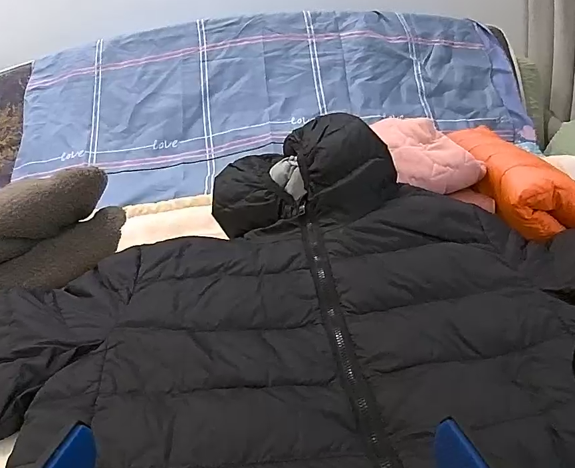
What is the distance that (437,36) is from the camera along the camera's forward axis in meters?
1.176

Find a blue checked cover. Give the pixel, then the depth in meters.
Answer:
[273,78], 1.103 meters

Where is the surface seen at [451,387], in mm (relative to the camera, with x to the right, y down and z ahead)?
(124, 110, 276)

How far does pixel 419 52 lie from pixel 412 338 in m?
1.109

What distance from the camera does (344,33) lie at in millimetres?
1148

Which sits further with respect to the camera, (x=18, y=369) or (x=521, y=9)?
(x=521, y=9)

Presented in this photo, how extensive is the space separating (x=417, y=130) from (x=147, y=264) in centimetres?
38.4

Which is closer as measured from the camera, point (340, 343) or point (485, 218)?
point (340, 343)

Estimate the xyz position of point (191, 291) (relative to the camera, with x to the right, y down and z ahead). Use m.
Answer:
(-0.093, 0.054, 0.387)

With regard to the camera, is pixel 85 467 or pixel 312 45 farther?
pixel 312 45

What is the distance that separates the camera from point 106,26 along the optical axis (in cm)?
113.1

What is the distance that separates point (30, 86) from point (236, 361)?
1183 mm

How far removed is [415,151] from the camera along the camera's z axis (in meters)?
0.516

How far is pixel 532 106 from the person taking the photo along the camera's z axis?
48.69 inches

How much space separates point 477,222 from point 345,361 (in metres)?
0.246

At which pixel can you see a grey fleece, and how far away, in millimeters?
(20, 232), 399 millimeters

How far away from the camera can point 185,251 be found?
0.446 m

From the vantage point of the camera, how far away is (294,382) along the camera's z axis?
293 mm

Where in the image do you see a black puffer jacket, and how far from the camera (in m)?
(260,378), 0.292 m

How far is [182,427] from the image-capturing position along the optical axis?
246mm
